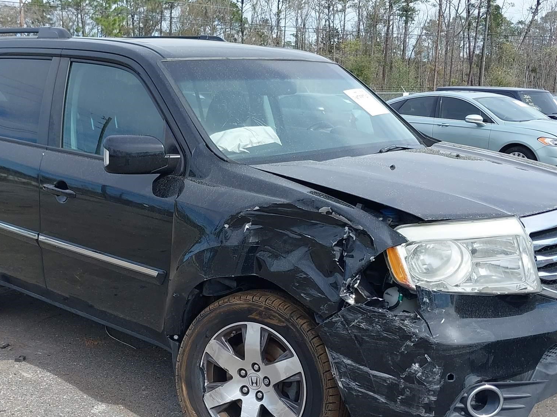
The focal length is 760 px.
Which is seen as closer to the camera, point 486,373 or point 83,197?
point 486,373

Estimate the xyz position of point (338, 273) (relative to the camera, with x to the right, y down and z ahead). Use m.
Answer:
(0.24, 0.26, 3.05)

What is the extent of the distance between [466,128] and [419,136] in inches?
360

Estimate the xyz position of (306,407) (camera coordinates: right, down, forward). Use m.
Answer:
(0.12, 0.85, 3.24)

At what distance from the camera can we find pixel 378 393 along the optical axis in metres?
3.01

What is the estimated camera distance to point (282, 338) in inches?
128

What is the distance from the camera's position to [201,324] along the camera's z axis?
11.5 feet

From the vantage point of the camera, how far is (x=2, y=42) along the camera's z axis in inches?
193

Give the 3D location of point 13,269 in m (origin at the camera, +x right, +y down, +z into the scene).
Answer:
(-1.66, 0.38, 4.70)

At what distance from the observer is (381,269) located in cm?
305

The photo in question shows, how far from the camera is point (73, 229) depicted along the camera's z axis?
418 cm

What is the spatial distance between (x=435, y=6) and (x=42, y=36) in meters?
46.8

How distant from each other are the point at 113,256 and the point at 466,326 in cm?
190

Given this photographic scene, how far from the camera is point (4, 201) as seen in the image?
461 centimetres

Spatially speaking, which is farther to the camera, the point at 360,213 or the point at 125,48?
the point at 125,48

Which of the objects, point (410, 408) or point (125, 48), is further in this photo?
point (125, 48)

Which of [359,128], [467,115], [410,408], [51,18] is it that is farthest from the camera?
[51,18]

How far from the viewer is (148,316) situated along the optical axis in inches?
153

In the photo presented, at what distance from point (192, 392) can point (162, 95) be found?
4.88 ft

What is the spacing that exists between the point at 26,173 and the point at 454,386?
2.77m

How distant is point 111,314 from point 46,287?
62 centimetres

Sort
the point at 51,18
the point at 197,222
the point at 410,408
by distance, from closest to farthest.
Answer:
the point at 410,408
the point at 197,222
the point at 51,18

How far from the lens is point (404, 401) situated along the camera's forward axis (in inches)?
117
